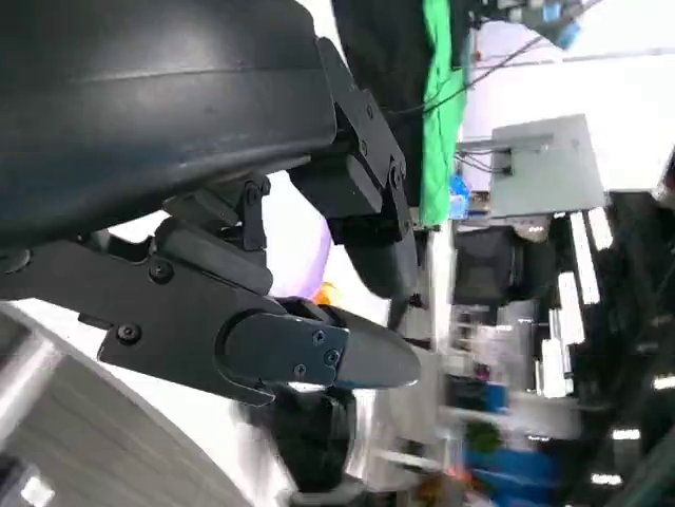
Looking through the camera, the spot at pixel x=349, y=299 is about 670 mm away.
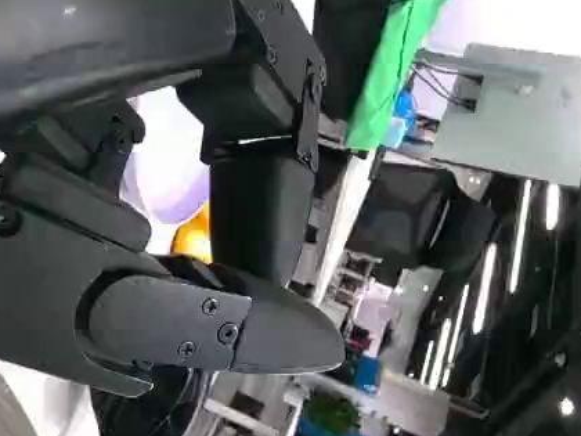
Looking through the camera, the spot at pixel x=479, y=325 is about 5588 mm away.
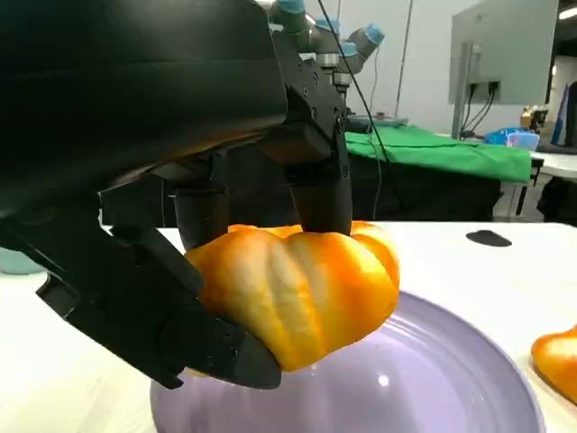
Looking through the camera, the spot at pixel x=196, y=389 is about 197 mm away.
